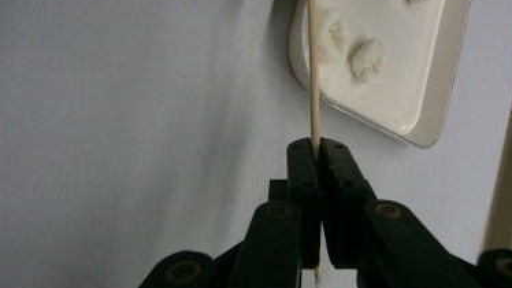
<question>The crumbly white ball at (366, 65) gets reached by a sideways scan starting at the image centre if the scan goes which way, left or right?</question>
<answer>right</answer>
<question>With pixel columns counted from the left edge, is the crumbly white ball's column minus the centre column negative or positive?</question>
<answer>positive</answer>
